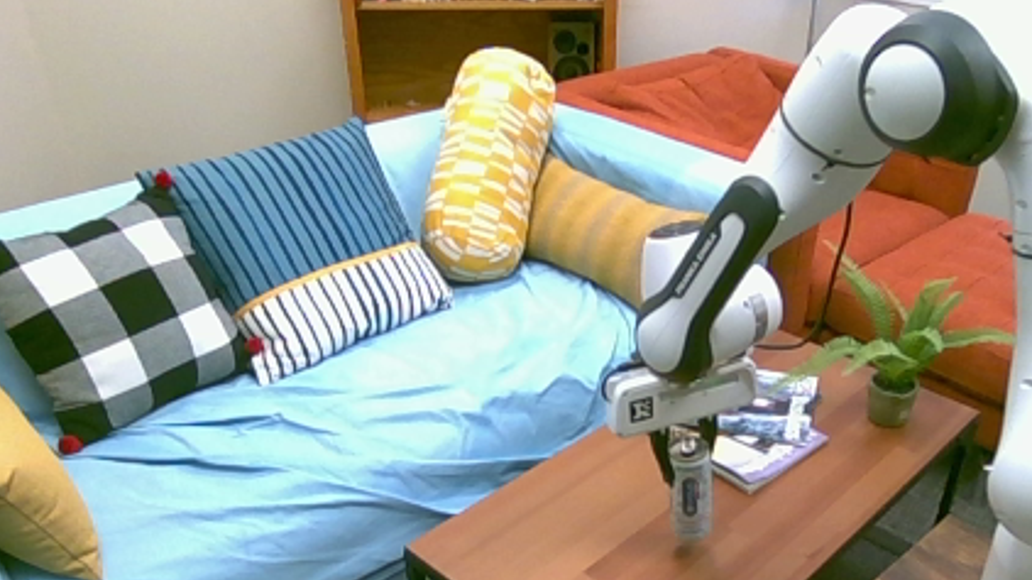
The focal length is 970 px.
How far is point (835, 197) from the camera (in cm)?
88.3
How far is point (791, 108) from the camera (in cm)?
86.1
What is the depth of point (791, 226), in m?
0.897
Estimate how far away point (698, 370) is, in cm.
101.3
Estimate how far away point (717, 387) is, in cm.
121.7
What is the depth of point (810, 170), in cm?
86.6
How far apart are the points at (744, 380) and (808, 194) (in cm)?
37.8
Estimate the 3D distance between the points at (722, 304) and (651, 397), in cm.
25.5
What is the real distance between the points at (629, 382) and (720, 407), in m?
0.134
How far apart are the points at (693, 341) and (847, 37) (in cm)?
31.9
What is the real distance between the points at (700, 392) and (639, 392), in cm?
8.4
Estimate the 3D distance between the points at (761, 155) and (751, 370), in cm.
36.8
